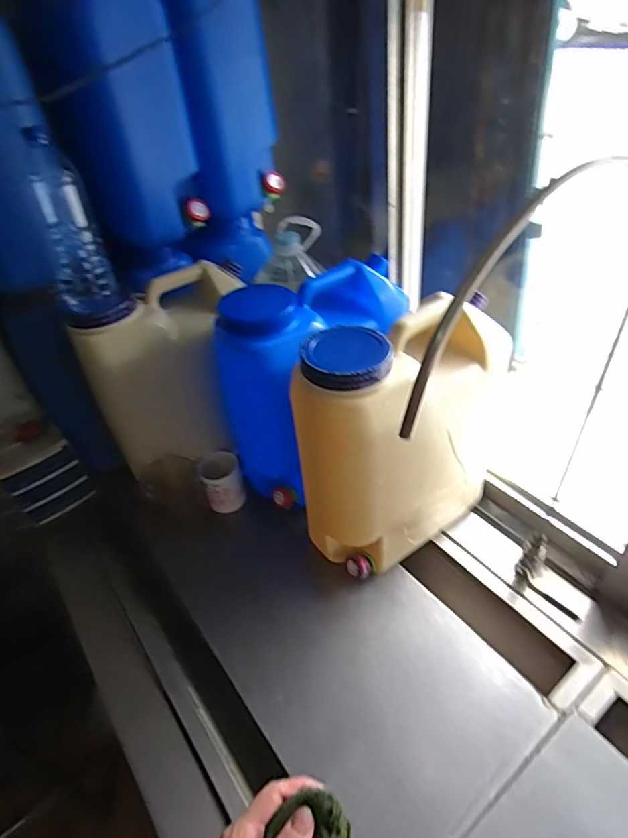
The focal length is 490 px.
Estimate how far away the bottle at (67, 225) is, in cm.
74.8
